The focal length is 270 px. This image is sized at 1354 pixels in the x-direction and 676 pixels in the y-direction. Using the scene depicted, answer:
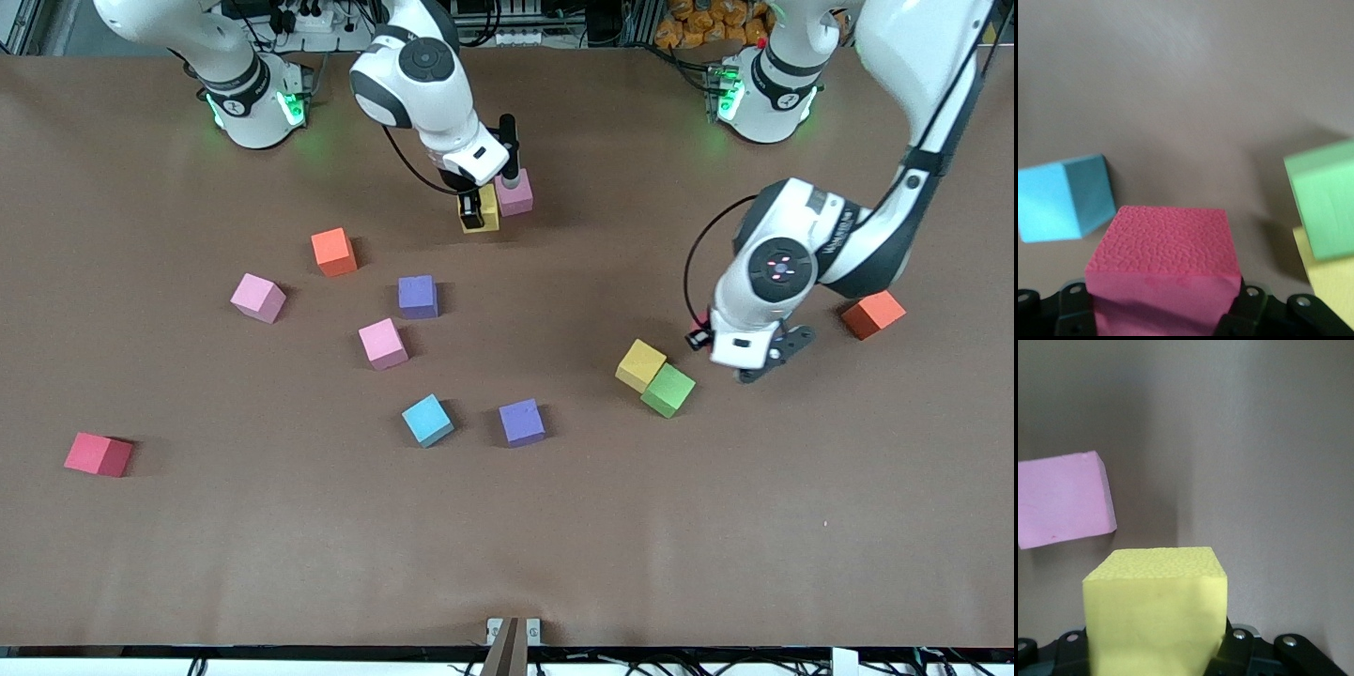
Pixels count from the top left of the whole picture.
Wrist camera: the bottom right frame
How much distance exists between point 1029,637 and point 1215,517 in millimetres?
205

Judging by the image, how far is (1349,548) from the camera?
0.260 metres

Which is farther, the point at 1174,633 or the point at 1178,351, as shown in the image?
the point at 1178,351

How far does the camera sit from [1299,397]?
257mm

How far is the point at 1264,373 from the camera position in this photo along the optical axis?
25.5cm

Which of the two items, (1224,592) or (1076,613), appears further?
(1076,613)

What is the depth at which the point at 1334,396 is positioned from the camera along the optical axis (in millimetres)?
259

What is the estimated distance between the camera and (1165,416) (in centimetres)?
25.1

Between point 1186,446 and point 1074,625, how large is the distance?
0.195 meters

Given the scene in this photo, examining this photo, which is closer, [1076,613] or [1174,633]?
[1174,633]

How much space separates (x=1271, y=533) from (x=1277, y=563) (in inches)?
1.12

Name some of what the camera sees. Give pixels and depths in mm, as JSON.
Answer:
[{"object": "pink block", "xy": [1059, 499], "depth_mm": 188}, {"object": "yellow block", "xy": [1157, 609], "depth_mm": 110}]

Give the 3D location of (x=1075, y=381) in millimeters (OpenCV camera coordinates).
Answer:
(-102, -117, 246)

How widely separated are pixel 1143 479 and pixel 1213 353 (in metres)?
0.136

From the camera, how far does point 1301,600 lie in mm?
258

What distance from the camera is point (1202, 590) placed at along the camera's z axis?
10.9cm

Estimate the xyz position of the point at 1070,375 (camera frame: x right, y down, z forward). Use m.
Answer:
(-0.107, -0.122, 0.246)

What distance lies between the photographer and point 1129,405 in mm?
249
